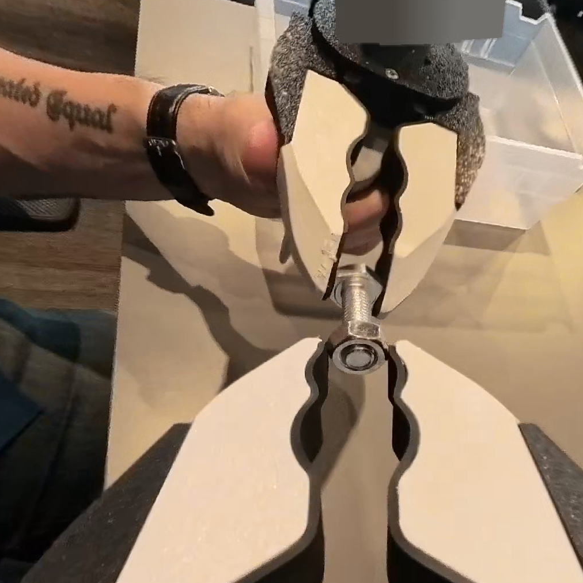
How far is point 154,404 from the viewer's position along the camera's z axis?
0.306 metres

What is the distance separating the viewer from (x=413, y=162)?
189mm

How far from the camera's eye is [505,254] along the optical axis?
446 mm

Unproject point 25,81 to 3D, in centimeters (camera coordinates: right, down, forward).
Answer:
(-14.8, -11.4, 32.4)

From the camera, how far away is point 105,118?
0.998 feet

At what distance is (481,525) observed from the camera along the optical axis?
64mm

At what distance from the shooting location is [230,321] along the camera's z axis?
1.148ft

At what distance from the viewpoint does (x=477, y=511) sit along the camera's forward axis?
66 millimetres

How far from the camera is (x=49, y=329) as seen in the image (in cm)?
49.1

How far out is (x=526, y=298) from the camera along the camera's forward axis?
41.9 cm
